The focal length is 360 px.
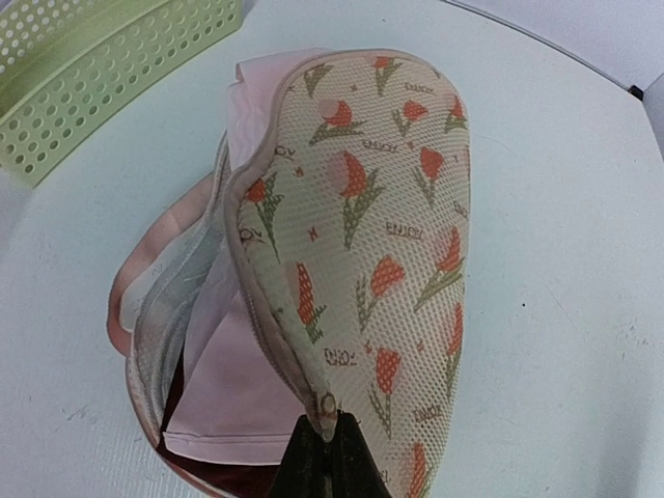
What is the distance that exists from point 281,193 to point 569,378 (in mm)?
269

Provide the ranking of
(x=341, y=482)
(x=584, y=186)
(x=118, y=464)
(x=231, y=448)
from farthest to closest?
(x=584, y=186)
(x=118, y=464)
(x=231, y=448)
(x=341, y=482)

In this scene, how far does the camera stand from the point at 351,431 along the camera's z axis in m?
0.081

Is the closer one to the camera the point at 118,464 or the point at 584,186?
the point at 118,464

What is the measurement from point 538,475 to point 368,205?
248mm

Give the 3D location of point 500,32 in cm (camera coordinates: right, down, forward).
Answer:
(24.0, -29.7, 38.5)

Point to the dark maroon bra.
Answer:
[174, 397]

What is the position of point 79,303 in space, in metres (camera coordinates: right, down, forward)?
(-0.178, 0.039, 0.214)

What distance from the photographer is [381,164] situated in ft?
0.680

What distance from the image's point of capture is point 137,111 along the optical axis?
0.274 m

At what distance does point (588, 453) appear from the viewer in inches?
8.46

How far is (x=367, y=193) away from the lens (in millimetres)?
202

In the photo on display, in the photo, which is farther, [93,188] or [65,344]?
[93,188]

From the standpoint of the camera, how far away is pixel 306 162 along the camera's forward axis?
0.643 feet

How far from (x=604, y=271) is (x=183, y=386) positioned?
367mm

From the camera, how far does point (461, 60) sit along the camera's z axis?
34.5 centimetres

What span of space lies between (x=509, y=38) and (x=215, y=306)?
0.489m

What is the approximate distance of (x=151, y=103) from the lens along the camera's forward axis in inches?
10.96
